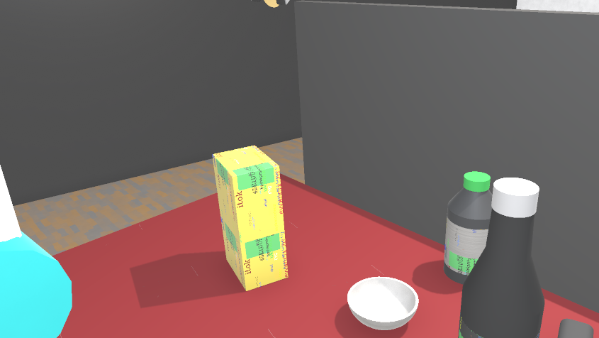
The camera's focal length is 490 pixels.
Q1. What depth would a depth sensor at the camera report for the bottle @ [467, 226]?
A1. 58.4 centimetres

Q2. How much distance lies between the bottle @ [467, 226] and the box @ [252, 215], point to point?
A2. 25.7 centimetres

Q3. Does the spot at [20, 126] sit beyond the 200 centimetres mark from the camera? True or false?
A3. true

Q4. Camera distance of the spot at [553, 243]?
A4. 66.4 centimetres

